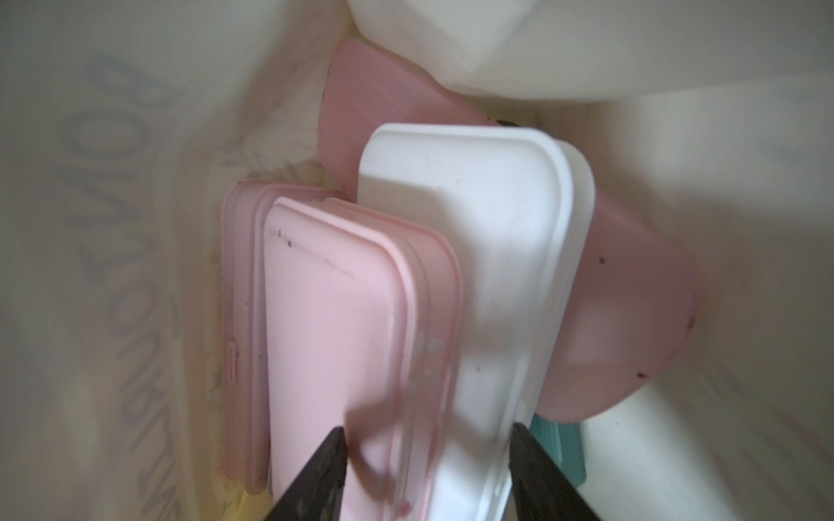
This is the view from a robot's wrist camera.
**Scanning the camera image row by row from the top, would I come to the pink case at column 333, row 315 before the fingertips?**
Yes.

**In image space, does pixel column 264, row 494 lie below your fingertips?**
Yes.

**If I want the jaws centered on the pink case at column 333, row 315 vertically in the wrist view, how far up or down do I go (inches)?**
In the wrist camera image, the vertical offset of the pink case at column 333, row 315 from the gripper's pointing line is 1.4 inches up.

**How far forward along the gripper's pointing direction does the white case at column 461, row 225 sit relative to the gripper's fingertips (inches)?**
To be level with the white case at column 461, row 225, the gripper must still advance 0.8 inches.

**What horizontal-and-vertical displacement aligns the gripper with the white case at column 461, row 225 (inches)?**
The gripper is lined up with the white case at column 461, row 225 once it moves 0.5 inches to the right and 2.4 inches up.

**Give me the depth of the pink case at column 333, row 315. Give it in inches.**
Measured from the camera, the pink case at column 333, row 315 is 3.5 inches away.

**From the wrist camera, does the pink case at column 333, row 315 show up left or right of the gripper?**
The lateral correction needed for the pink case at column 333, row 315 is to the left.

